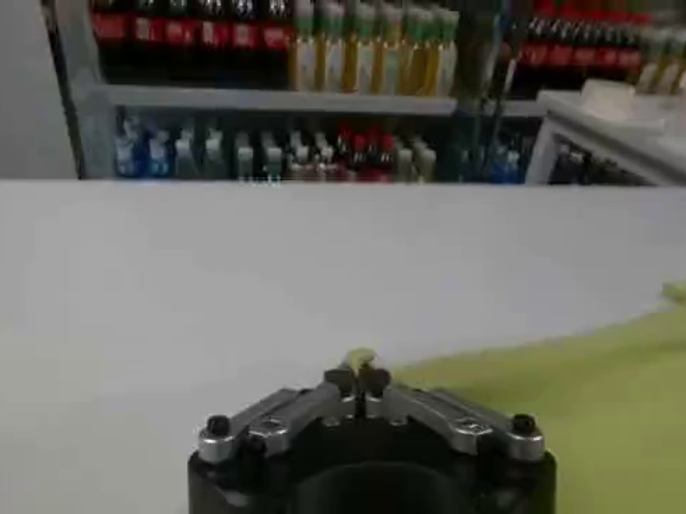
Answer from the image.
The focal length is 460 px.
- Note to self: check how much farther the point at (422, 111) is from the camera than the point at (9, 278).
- 90.8 cm
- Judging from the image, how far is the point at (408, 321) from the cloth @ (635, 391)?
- 13.6 cm
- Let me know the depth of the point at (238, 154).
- 117.6 cm
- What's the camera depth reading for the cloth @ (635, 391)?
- 27.1 cm
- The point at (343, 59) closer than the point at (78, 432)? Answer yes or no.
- no
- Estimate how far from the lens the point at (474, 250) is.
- 40.1 cm
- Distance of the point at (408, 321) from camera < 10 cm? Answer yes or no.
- no
